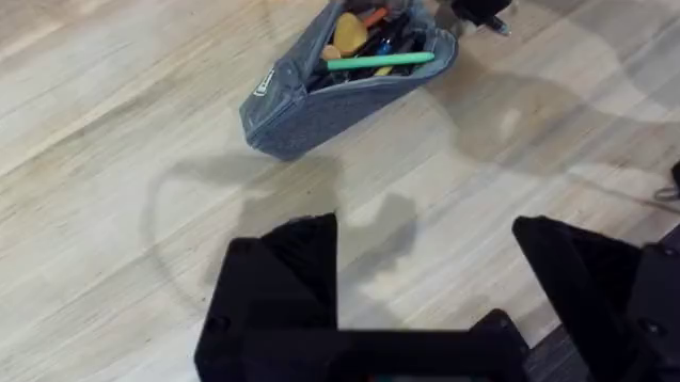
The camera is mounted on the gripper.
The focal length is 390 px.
Prompt: What is the Euclidean distance between the surface at [233, 226] and the green pen near [381, 60], in inches? Number only.
Response: 9.1

Prompt: Quick one: depth of the green pen near [381, 60], in inches? Number only.
Response: 15.4

Prompt: Going by depth from the camera, is the surface at [233, 226] the nearer one relative to the surface at [620, 190]? Return a boolean.
Response: true

Prompt: For the log: distance between the surface at [620, 190] and the surface at [629, 137], in inches? Number only.
Response: 2.7

